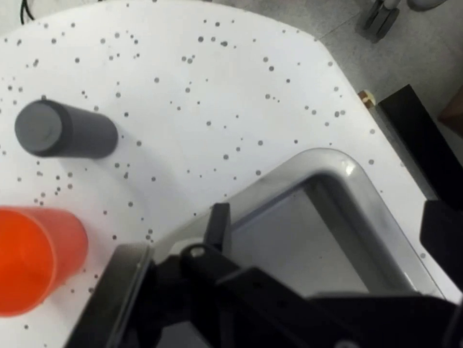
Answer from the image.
Prompt: If I'm looking through this camera, how far away is the grey cylinder @ (61, 131)?
Response: 17.3 centimetres

Prompt: From end to end, how long is the grey cylinder @ (61, 131)?
Response: 5.3 centimetres

Prompt: Does the grey cylinder @ (61, 131) surpass 4 centimetres in width? Answer yes or no.
Response: no

